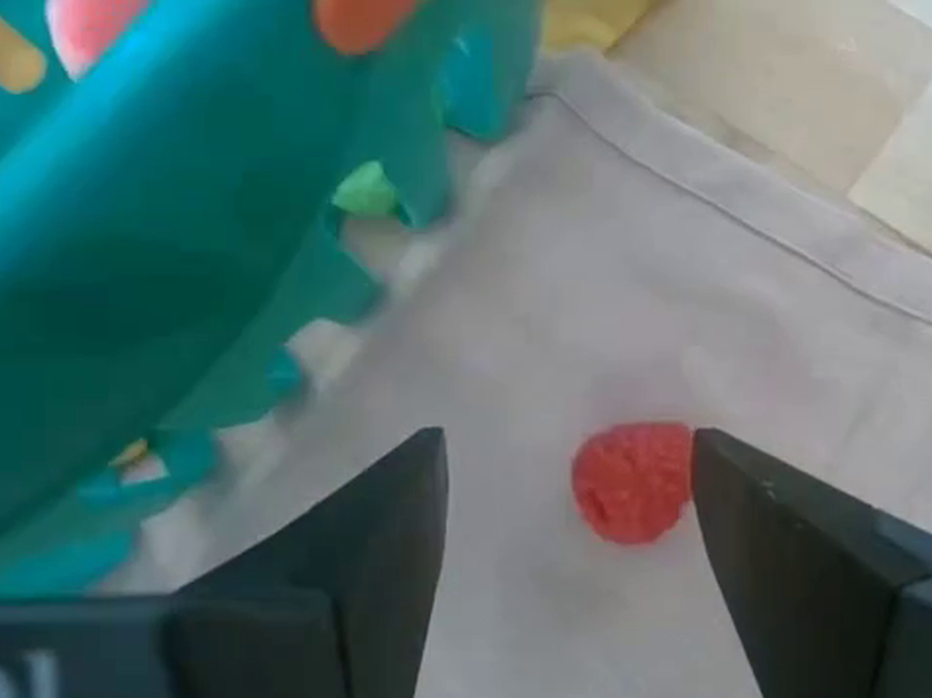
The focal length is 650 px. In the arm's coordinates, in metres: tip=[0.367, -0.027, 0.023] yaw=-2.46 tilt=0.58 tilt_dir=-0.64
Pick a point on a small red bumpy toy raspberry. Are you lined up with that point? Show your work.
Small red bumpy toy raspberry: pixel (634, 482)
Going straight down, the gripper lands at: (595, 467)
Error right in the image ≈ 0.008 m
Error up in the image ≈ -0.004 m
Image right, in the arm's axes = (cos(yaw), sin(yaw)) = (cos(-2.46), sin(-2.46)) = (-0.777, -0.630)
Image up, in the arm's axes = (-sin(yaw), cos(yaw)) = (0.630, -0.777)
Move = error right * image right + error up * image up = 0.008 * (-0.777, -0.630) + (-0.004) * (0.630, -0.777) = (-0.009, -0.002) m
New position = tip + move = (0.367, -0.027) + (-0.009, -0.002) = (0.358, -0.029) m
Distance to move = sqrt((-0.009)^2 + (-0.002)^2) = 0.009 m
Lined up (within 0.02 m)? 0.009 < 0.02, so yes
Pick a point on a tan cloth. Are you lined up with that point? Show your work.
Tan cloth: pixel (801, 295)
Going straight down, the gripper lands at: (595, 467)
Error right in the image ≈ 0.047 m
Error up in the image ≈ 0.037 m
Image right, in the arm's axes = (cos(yaw), sin(yaw)) = (cos(-2.46), sin(-2.46)) = (-0.777, -0.630)
Image up, in the arm's axes = (-sin(yaw), cos(yaw)) = (0.630, -0.777)
Move = error right * image right + error up * image up = 0.047 * (-0.777, -0.630) + 0.037 * (0.630, -0.777) = (-0.013, -0.058) m
New position = tip + move = (0.367, -0.027) + (-0.013, -0.058) = (0.354, -0.085) m
Distance to move = sqrt((-0.013)^2 + (-0.058)^2) = 0.059 m
Lined up (within 0.02 m)? 0.059 >= 0.02, so no
